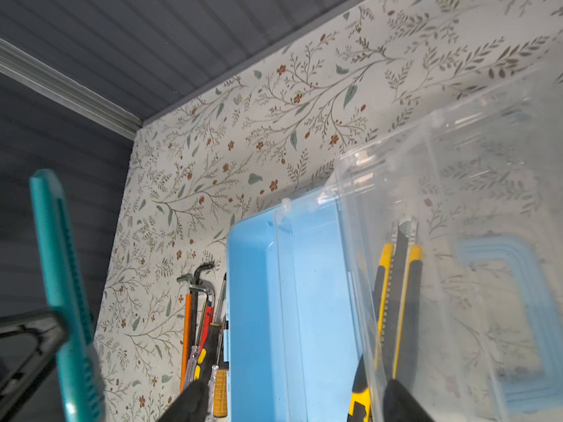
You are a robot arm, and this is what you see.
(1) To move the blue handle at 532,323 off the picture by the shortest route, should it be slid left or right? Return JSON.
Solution: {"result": "right"}
(2) If a bug swapped left and right in a detector, which object would it wrongly call the right one, the hex keys at 195,276 or the blue handle at 532,323? Return JSON.
Solution: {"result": "the hex keys"}
